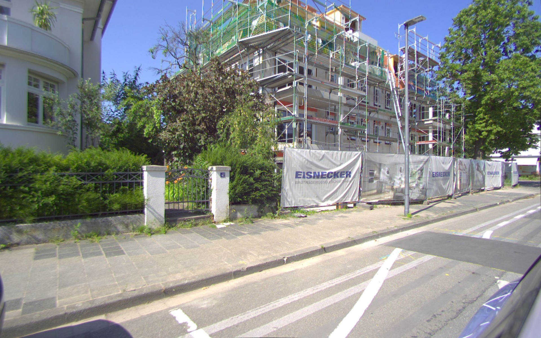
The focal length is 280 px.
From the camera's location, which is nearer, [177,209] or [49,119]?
[177,209]

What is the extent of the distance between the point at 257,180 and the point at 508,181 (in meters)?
27.3

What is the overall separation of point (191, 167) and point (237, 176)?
1.21m

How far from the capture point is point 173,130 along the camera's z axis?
11.8 metres

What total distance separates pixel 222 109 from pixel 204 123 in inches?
38.0

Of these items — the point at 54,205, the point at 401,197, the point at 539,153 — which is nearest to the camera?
the point at 54,205

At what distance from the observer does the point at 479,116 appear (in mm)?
26157

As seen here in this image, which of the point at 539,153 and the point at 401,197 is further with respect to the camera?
the point at 539,153

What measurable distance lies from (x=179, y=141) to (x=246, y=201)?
152 inches

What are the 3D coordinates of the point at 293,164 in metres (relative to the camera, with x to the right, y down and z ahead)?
(0.81, -0.05, 8.43)

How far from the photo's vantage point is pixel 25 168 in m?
5.11

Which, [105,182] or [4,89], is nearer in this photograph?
[105,182]

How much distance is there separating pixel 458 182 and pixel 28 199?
16.6 m

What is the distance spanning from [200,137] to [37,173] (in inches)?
217

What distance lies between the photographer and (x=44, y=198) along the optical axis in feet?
17.0

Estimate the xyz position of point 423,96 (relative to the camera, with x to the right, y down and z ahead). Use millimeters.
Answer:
(14112, -6015, 25262)

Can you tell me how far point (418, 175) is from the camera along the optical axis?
11.2 metres

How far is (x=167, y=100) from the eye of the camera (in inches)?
421

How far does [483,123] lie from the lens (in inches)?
1019

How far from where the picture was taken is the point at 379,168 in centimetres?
1038

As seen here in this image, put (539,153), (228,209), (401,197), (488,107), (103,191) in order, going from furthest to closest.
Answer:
(539,153) > (488,107) > (401,197) > (228,209) > (103,191)

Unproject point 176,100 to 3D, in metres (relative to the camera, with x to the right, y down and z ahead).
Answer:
(-3.45, -2.40, 10.70)

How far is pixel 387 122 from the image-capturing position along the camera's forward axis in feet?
78.4
